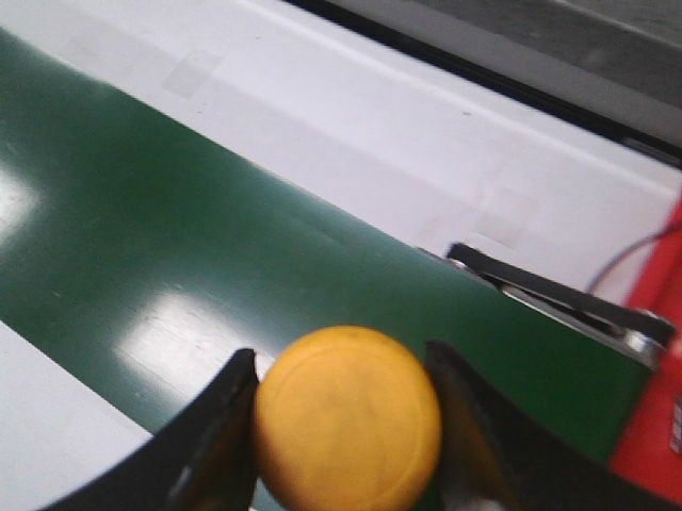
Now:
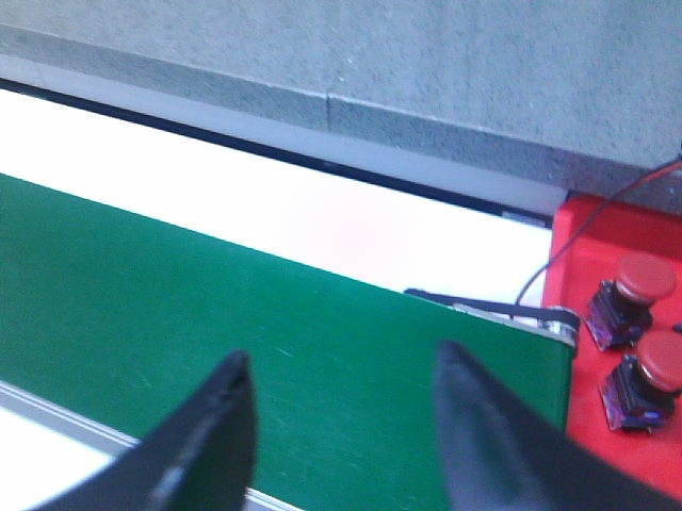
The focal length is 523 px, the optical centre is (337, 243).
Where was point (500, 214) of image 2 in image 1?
[618, 140]
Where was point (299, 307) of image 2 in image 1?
[308, 261]
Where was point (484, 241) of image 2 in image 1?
[582, 175]
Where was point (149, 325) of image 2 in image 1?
[132, 256]
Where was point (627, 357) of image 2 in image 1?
out of view
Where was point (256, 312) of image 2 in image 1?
[255, 260]
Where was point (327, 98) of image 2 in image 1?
out of view
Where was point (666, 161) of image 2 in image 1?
out of view
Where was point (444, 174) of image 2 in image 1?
[550, 73]
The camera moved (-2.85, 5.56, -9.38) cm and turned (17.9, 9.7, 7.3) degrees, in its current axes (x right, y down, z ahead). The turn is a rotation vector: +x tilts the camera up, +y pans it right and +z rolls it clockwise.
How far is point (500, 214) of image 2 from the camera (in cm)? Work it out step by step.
Match in image 1: (618, 140)
Lens distortion: small
Without the rotation = (618, 140) rotated by (-17.9, -9.7, -7.3) degrees = (504, 280)
Parallax in y = 280 - 214 = 66 px
Pixels from centre = 280 - 243 = 37 px
Depth = (focal length · move down - pixels from centre · move ahead) / parallax = (523 · 5.56 - 37 · (-9.38)) / 66 = (2907.88 - (-347.06)) / 66 = 3254.94 / 66 = 49.3 cm
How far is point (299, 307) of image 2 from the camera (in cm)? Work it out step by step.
Match in image 1: (308, 261)
Lens distortion: small
Without the rotation = (308, 261) rotated by (-17.9, -9.7, -7.3) degrees = (226, 445)
Parallax in y = 445 - 307 = 138 px
Pixels from centre = 445 - 243 = 202 px
Depth = (focal length · move down - pixels from centre · move ahead) / parallax = (523 · 5.56 - 202 · (-9.38)) / 138 = (2907.88 - (-1894.76)) / 138 = 4802.64 / 138 = 34.8 cm
